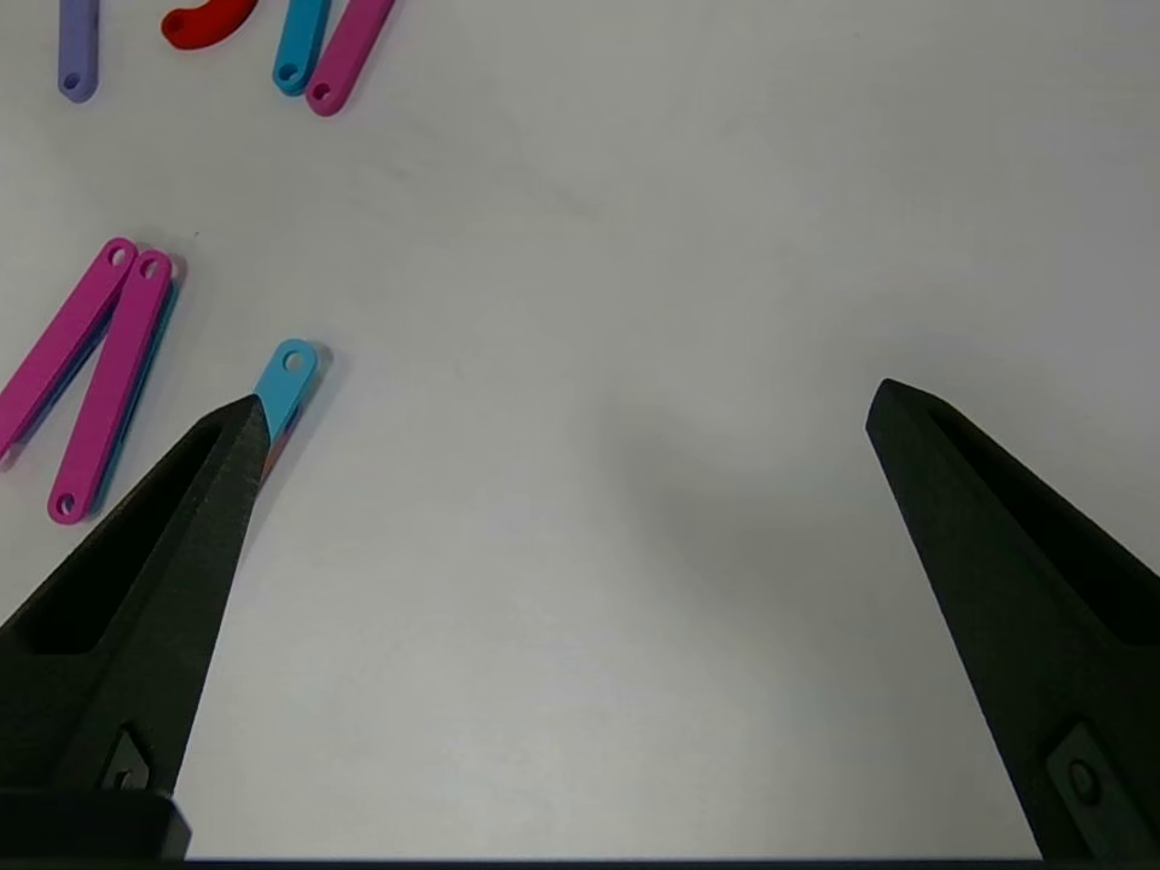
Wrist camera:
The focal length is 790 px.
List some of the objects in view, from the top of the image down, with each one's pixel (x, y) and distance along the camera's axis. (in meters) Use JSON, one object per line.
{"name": "pink plastic strip", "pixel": [355, 35], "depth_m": 0.366}
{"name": "pink plastic strip", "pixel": [122, 360], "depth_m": 0.352}
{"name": "blue plastic strip", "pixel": [282, 389], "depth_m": 0.330}

